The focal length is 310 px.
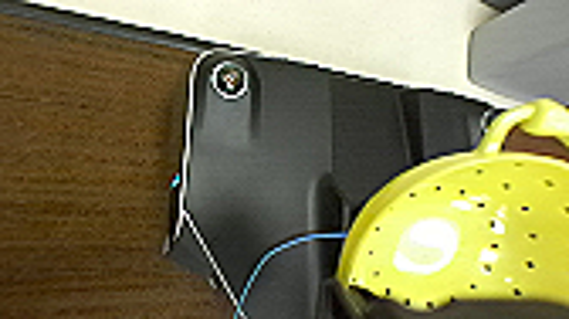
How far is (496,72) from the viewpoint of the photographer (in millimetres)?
972

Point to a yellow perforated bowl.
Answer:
(458, 246)

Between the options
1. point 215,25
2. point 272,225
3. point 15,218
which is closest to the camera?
point 272,225

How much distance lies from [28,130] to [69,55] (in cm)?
16.7

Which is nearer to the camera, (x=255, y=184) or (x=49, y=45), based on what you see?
(x=255, y=184)

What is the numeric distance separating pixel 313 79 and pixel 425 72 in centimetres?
61.2

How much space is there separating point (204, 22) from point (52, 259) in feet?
1.925

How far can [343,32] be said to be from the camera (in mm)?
857

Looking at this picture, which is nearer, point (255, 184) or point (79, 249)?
point (255, 184)

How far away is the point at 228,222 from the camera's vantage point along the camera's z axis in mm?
411

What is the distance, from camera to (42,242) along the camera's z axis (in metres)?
0.576

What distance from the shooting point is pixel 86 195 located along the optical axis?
587 millimetres

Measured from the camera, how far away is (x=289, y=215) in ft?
1.428

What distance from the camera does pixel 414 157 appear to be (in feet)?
1.856

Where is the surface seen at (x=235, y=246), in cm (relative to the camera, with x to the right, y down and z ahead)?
(-6.5, 11.4, 40.5)

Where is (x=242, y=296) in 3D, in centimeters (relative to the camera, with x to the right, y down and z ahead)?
(-5.4, 17.6, 39.5)

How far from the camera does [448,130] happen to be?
1.922 ft

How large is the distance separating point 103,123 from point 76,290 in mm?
329
